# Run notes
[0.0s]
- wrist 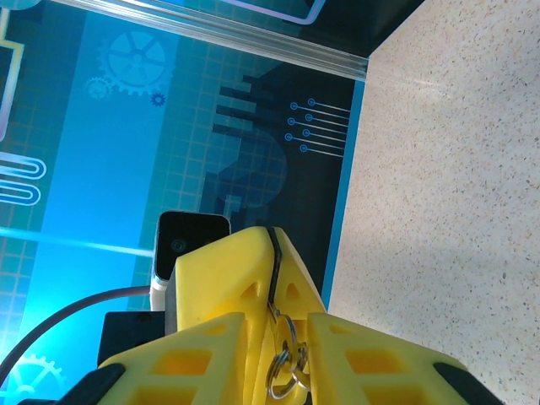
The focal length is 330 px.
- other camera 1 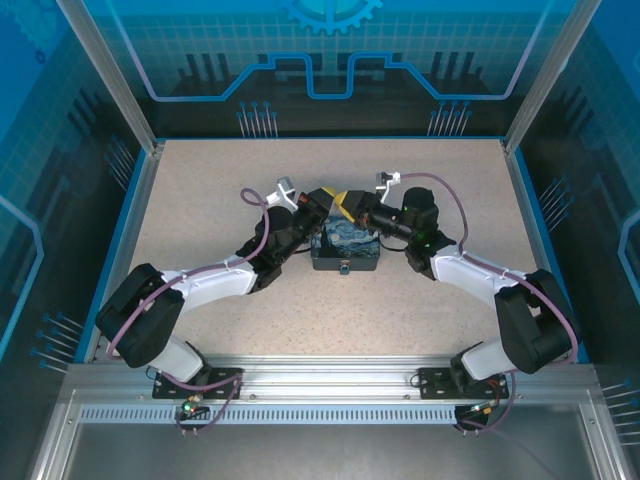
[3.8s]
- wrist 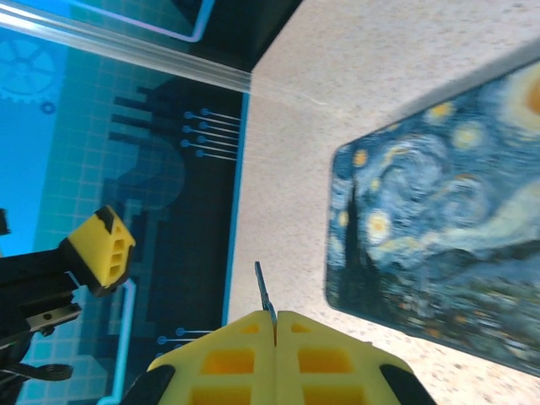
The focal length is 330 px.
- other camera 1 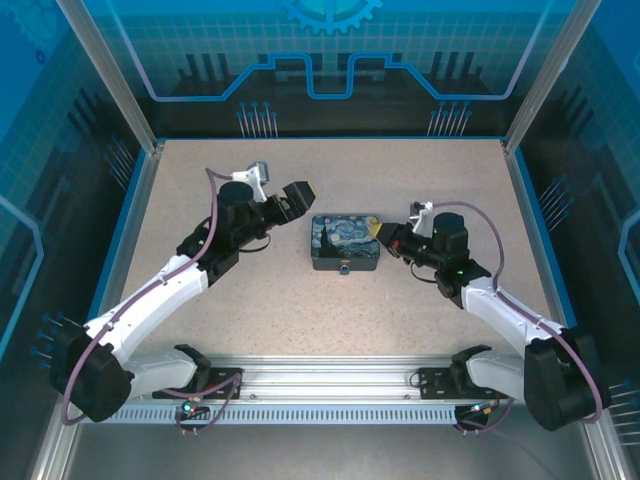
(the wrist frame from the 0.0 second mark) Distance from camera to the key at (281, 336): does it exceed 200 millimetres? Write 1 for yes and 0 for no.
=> 0
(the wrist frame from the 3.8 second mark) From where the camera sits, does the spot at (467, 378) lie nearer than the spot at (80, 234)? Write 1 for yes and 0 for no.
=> 1
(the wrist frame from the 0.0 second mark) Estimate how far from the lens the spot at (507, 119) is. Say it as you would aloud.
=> three hundred twenty-five millimetres
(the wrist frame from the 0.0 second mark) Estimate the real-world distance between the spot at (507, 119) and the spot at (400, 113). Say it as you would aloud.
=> two hundred twenty-two millimetres
